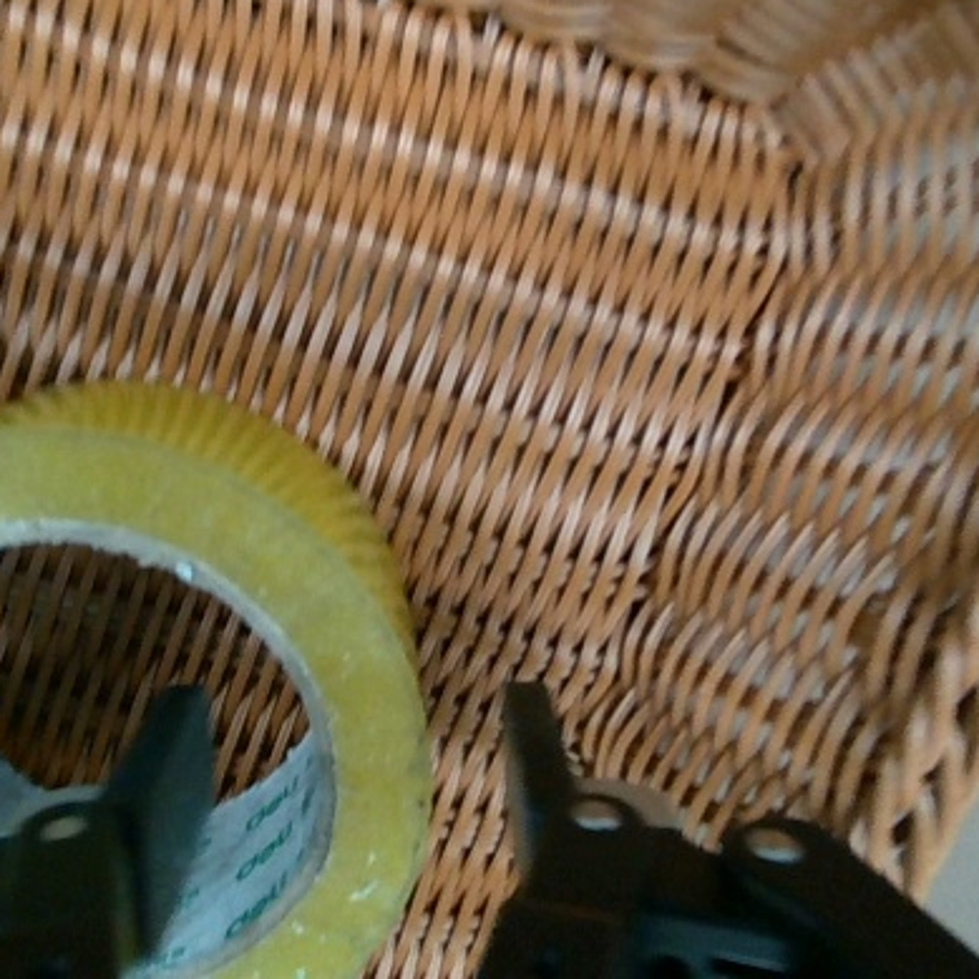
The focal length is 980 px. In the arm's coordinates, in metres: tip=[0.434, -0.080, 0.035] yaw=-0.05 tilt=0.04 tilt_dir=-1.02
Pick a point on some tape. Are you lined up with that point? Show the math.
Tape: pixel (338, 527)
Where the gripper would land: (354, 733)
Gap right in the image ~ -0.002 m
Gap up in the image ~ 0.036 m
Image right, in the arm's axes = (cos(yaw), sin(yaw)) = (cos(-0.05), sin(-0.05)) = (0.999, -0.050)
Image up, in the arm's axes = (-sin(yaw), cos(yaw)) = (0.050, 0.999)
Move = gap right * image right + gap up * image up = -0.002 * (0.999, -0.050) + 0.036 * (0.050, 0.999) = (0.000, 0.036) m
New position = tip + move = (0.434, -0.080) + (0.000, 0.036) = (0.434, -0.044) m
Length of the move = sqrt(0.000**2 + 0.036**2) = 0.036 m
Lined up (within 0.02 m)? 0.036 >= 0.02, so no
